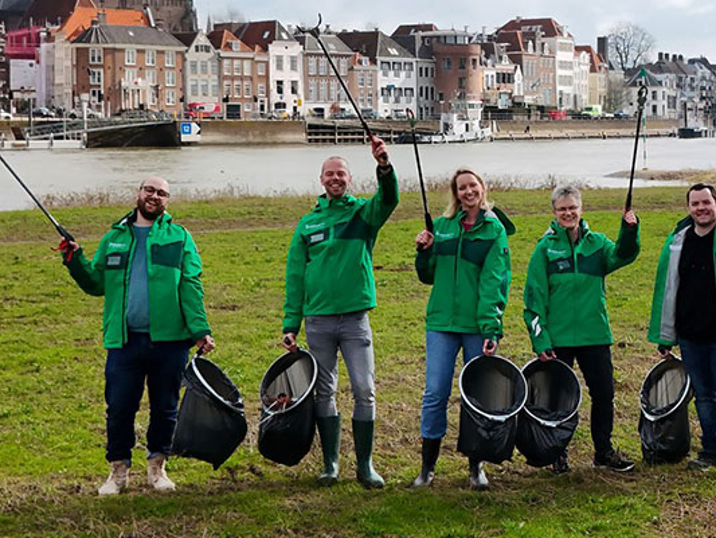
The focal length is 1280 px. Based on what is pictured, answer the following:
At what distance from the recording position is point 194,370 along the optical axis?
7.01 meters

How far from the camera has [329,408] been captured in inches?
288

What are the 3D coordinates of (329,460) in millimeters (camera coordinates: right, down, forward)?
(-160, 1089, 7325)

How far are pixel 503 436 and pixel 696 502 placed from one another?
110 centimetres

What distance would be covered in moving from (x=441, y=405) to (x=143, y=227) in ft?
6.29

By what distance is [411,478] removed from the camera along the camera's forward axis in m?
7.44

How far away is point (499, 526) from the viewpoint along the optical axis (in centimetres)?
650

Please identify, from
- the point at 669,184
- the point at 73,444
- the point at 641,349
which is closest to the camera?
the point at 73,444

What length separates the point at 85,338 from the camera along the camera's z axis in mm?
12082

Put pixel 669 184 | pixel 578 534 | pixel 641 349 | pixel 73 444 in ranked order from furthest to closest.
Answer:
pixel 669 184 → pixel 641 349 → pixel 73 444 → pixel 578 534

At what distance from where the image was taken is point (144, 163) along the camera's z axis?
63.2 metres

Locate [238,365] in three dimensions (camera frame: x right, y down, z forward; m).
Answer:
(-0.98, 0.79, 10.64)

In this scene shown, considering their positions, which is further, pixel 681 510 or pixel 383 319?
pixel 383 319

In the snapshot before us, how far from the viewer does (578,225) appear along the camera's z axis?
738 cm

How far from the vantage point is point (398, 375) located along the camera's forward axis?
10.2 metres

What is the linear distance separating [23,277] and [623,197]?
16745mm

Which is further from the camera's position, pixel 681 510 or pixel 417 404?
pixel 417 404

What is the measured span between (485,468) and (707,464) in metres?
1.31

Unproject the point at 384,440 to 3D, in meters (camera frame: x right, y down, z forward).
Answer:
(0.17, 1.10, 8.28)

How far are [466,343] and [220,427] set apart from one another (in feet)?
4.69

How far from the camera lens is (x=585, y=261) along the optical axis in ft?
24.0

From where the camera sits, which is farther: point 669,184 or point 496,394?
point 669,184

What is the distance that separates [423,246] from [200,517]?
187 centimetres
